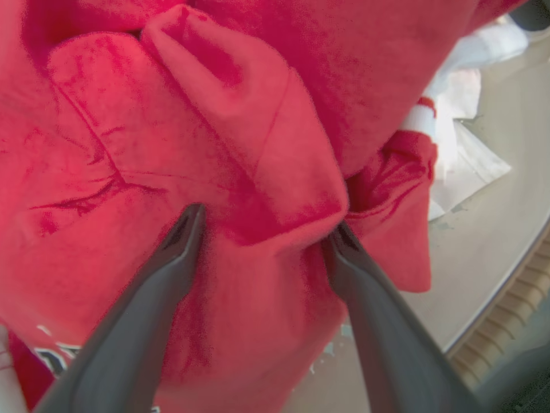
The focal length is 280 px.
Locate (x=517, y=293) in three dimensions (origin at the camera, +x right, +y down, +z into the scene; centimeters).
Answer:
(8.8, 3.2, 10.5)

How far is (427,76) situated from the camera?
0.269ft

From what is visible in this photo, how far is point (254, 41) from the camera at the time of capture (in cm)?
7.4

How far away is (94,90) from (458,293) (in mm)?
155

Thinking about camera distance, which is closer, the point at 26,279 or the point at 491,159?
the point at 26,279

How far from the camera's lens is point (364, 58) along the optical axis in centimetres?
7.9

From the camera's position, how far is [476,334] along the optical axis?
10.5cm

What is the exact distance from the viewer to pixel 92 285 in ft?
0.268

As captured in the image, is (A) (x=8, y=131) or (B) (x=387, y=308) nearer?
(B) (x=387, y=308)

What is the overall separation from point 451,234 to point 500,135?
0.178 feet

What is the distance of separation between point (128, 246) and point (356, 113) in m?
0.085

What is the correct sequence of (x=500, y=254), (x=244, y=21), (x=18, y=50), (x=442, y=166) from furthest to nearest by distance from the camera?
(x=442, y=166)
(x=500, y=254)
(x=244, y=21)
(x=18, y=50)

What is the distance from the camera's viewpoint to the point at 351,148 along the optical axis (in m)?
0.095

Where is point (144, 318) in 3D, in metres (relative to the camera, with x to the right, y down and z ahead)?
(-0.030, 0.026, 0.063)

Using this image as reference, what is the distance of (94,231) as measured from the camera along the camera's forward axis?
3.41 inches

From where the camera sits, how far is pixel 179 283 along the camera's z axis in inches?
3.01

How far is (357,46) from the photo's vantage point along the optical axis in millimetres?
78

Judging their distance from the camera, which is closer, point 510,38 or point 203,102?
point 203,102

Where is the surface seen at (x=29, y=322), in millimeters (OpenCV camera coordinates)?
(-76, 36, 79)

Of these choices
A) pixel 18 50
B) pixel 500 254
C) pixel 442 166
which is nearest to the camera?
pixel 18 50

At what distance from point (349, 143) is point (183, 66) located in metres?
0.057

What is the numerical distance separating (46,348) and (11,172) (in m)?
0.068
